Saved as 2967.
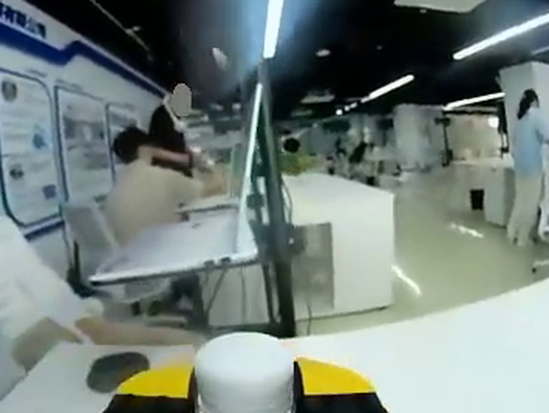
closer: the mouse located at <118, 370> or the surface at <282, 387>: surface at <282, 387>
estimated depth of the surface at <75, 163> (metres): 2.53
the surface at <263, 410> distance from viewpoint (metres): 0.10
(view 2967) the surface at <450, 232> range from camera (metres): 3.49
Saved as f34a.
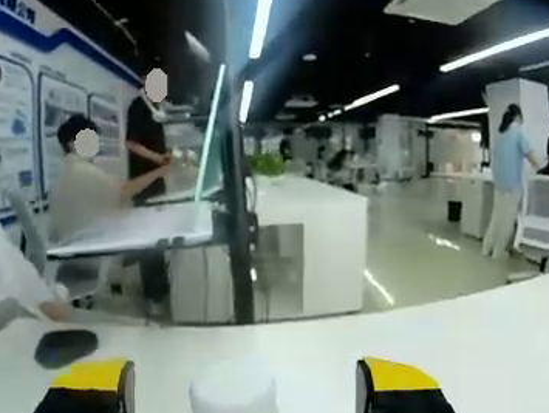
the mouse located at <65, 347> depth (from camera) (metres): 0.35
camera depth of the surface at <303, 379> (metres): 0.35
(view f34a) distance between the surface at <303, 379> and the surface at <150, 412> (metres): 0.18
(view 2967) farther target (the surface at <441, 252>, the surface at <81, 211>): surface at <441, 252>
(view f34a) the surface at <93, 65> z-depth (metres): 3.18
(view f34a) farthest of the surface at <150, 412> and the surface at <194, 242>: surface at <194, 242>
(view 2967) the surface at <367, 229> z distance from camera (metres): 1.85
